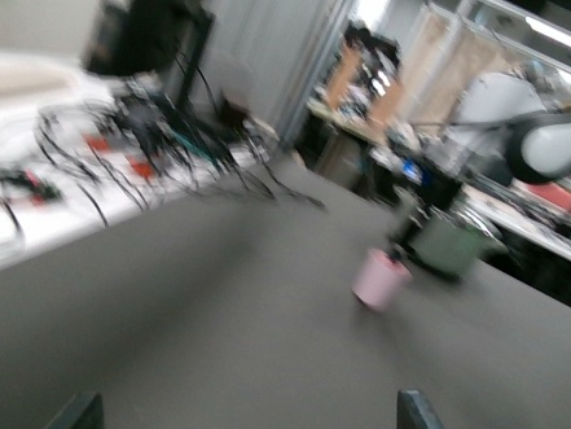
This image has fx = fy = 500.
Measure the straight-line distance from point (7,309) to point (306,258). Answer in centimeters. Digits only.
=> 56.5
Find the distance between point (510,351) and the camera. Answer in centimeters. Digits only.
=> 99.3
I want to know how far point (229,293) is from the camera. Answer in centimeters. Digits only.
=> 74.4
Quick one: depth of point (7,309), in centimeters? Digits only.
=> 52.4
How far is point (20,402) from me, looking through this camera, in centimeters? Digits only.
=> 43.0
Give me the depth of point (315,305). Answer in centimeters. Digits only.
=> 82.3
